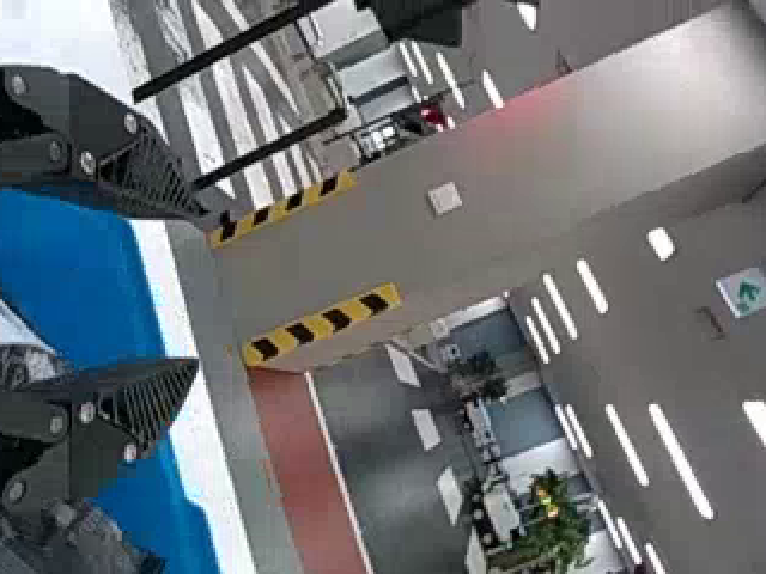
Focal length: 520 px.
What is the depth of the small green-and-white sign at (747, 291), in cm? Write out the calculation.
Real size ≈ 22.9 cm
Endpoints: (740, 273), (757, 313)
Size in the image = √((757 - 740)² + (313 - 273)²) = 43 px
Depth = focal length × real size / size in the image = 520 × 22.9 / 43 = 276.9 cm
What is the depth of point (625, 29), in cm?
326.6
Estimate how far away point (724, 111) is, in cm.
216.6
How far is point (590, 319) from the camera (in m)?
6.79
